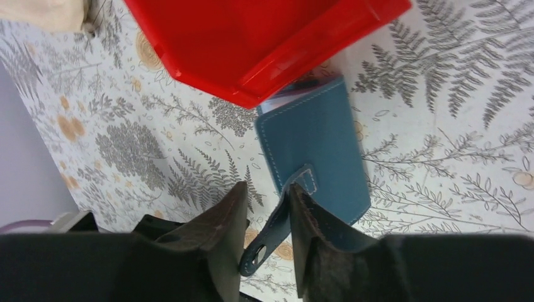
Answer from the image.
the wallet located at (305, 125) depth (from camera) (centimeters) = 16
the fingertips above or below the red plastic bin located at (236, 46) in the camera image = below
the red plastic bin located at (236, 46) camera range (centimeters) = 20
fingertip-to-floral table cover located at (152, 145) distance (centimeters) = 24
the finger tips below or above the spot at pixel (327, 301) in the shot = above
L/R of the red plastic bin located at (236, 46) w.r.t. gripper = left
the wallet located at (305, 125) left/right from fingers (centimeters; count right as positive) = +2
